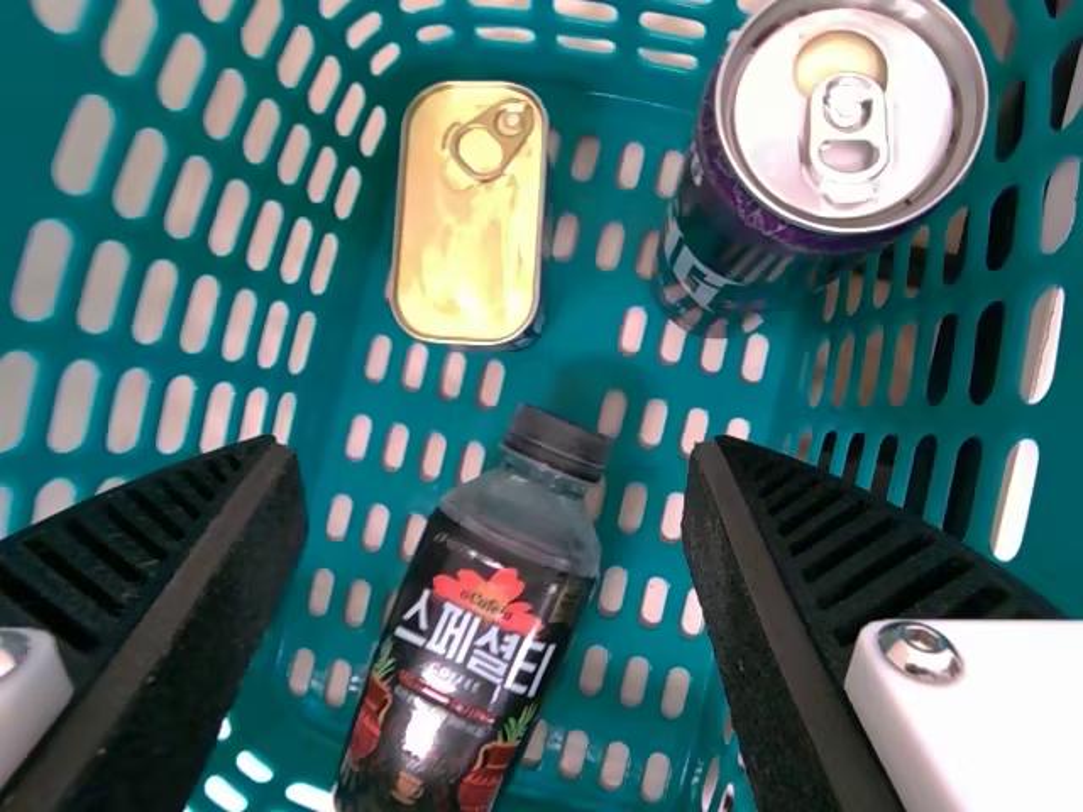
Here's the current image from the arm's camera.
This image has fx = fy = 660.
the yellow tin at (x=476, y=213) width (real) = 0.055 meters
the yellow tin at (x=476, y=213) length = 0.101 meters
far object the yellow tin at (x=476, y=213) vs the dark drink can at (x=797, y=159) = The yellow tin
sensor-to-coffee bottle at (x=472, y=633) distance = 0.221 meters
